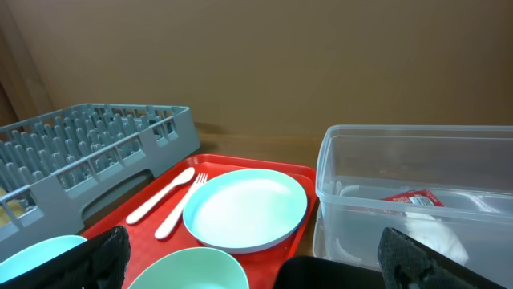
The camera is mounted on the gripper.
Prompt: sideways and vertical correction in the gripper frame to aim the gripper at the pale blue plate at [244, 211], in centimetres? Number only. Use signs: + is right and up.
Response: -1.6, -18.6

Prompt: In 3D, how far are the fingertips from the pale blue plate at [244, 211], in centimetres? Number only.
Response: 30.7

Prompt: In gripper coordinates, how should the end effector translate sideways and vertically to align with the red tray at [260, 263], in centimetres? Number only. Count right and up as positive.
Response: 0.7, -18.6

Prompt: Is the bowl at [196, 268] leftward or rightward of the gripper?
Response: left

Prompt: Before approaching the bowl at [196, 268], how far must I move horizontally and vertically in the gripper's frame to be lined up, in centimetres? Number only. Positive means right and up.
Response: -6.2, -16.6

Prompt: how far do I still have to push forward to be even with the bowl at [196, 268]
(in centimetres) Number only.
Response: 12.5

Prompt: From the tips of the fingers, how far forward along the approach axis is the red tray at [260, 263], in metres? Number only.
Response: 0.149

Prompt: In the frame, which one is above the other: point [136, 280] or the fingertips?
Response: the fingertips

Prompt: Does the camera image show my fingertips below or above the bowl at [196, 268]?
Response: above

